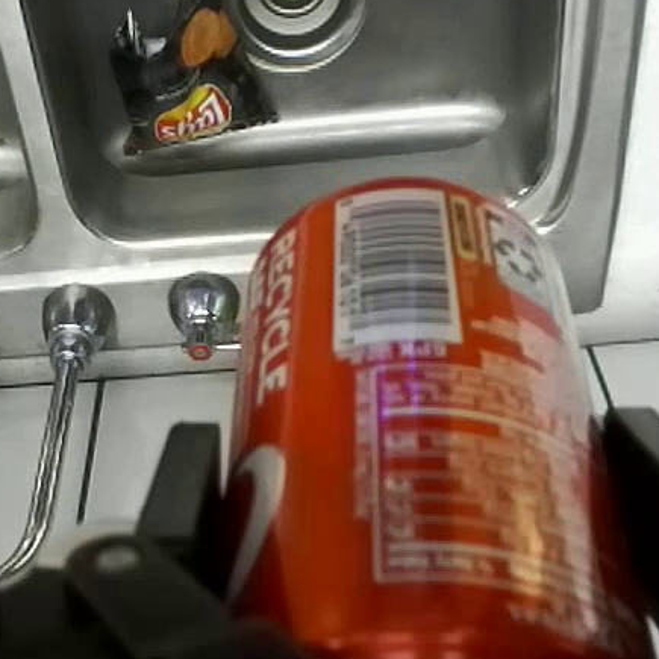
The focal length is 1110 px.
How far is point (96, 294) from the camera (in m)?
0.884
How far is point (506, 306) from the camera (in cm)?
15.5
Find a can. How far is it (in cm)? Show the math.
Position in the image: (423, 427)
Edge pixels: (238, 509), (593, 425)
Apparent size = sqrt((593 - 238)**2 + (509 - 425)**2) = 365 px
Real size ~ 4.9 cm
Distance from the camera = focal length * real size / apparent size = 1110 * 4.9 / 365 = 14.9 cm
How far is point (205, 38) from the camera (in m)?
0.828
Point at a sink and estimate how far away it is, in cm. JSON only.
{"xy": [6, 20], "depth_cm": 74.7}
